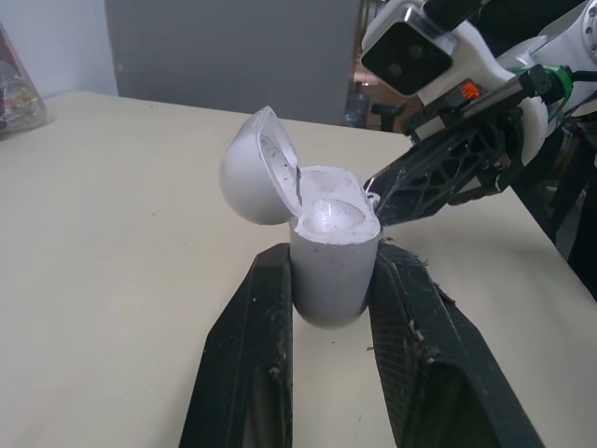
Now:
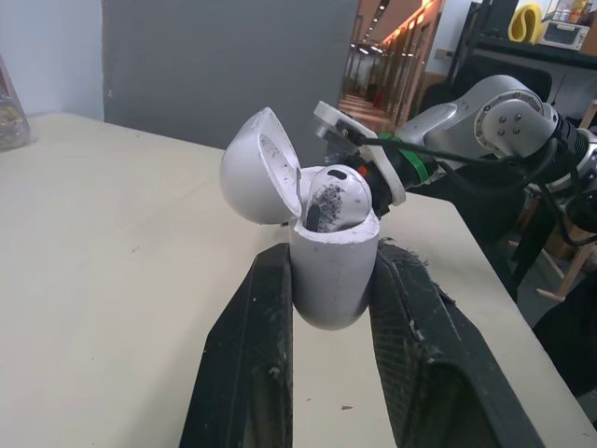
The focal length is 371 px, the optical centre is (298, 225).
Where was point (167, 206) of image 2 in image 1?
[184, 173]
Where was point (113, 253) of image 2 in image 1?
[134, 222]
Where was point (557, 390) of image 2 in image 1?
out of view
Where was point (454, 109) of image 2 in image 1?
moved
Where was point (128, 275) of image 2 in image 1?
[150, 242]
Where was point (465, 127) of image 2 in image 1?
moved
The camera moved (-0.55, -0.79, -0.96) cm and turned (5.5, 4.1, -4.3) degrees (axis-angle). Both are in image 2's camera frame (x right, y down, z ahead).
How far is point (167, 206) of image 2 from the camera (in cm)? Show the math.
In image 1: (184, 173)
Lens distortion: small
Corrected for the turn = (184, 173) rotated by (-5.5, -4.1, 4.3) degrees = (159, 199)
Parallax in x = 159 - 167 = -8 px, too small to triangulate
Depth ≈ 42.3 cm
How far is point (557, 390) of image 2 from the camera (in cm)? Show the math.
In image 1: out of view, so can't triangulate
Depth ≈ 27.0 cm
